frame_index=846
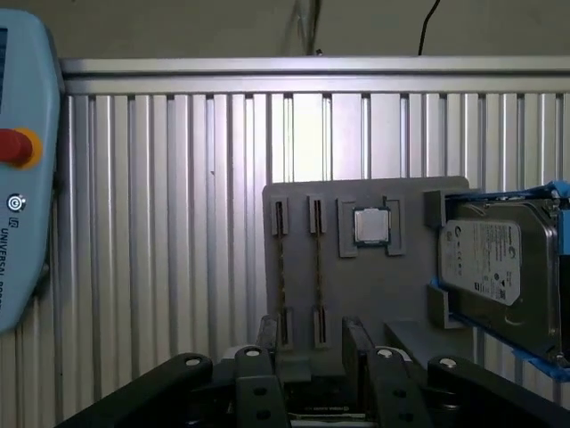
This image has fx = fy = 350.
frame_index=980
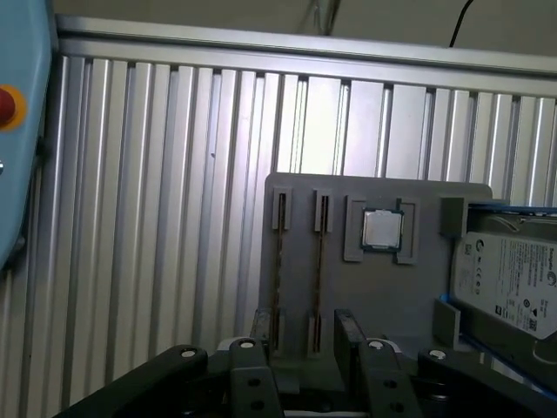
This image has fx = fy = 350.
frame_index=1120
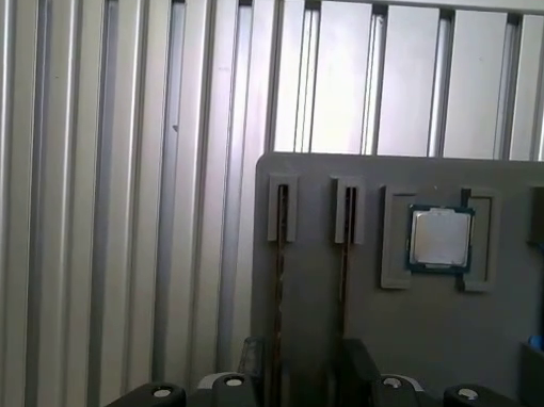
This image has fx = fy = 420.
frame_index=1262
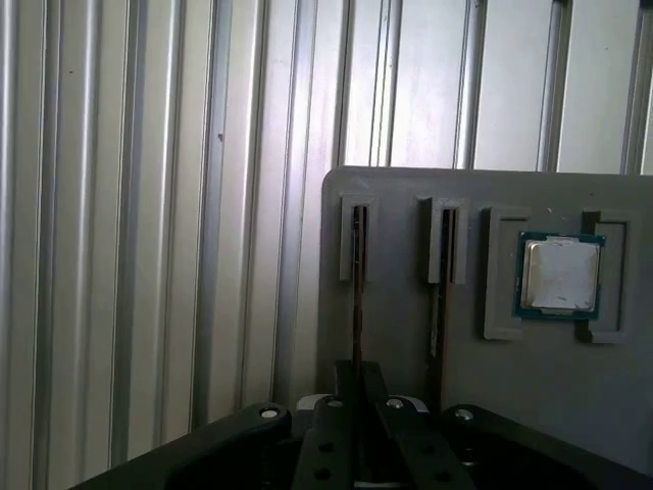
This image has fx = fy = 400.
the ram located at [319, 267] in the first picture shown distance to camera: 34.5 cm.
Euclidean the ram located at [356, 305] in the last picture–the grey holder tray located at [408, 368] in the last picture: 3.8 cm.
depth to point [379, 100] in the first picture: 35.3 cm.
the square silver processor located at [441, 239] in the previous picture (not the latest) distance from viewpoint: 23.0 cm.
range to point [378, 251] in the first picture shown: 34.8 cm.
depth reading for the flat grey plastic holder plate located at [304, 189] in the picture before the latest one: 24.2 cm.
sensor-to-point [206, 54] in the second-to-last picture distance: 25.2 cm.
